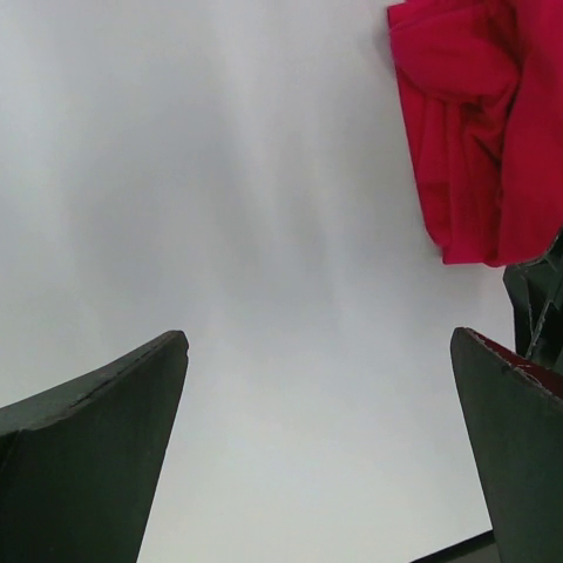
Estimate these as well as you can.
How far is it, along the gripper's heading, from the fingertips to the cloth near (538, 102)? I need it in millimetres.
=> approx. 170 millimetres
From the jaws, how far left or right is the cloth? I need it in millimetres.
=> right by 131 millimetres
